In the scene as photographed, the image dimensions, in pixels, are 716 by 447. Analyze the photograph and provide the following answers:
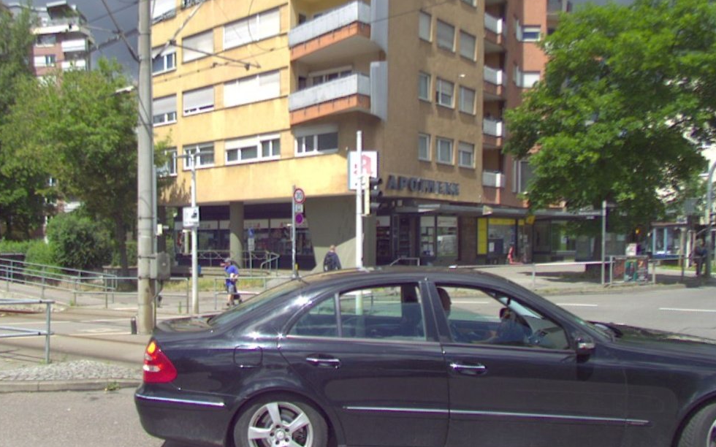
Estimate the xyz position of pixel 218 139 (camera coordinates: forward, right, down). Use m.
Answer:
(35.72, -6.87, -4.08)

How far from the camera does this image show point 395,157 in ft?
109

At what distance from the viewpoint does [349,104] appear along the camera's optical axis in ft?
96.4

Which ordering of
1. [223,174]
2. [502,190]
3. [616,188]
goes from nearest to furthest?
1. [616,188]
2. [223,174]
3. [502,190]

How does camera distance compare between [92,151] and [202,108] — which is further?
[202,108]

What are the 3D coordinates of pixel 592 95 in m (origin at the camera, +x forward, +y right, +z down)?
(27.82, 8.08, -4.35)

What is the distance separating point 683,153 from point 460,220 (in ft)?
48.7

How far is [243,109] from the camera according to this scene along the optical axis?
34.7 m

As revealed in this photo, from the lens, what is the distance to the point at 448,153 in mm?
38282

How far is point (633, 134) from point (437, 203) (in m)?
9.12

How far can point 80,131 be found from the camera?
1257 inches

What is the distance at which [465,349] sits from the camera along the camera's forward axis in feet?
16.2

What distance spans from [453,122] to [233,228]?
12.2 metres

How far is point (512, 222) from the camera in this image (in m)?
44.3

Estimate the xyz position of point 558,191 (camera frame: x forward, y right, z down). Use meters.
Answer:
(30.44, 7.65, -1.18)

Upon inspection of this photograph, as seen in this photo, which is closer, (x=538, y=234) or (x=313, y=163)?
(x=313, y=163)

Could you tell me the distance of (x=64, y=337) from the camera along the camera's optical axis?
43.7 feet

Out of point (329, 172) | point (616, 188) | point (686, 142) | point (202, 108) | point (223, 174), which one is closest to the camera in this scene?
point (616, 188)

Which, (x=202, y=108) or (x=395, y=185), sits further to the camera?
(x=202, y=108)

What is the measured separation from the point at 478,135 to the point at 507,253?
22.4 feet

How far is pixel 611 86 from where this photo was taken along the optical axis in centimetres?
2823

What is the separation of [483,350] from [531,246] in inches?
1761

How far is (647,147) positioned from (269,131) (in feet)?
49.8
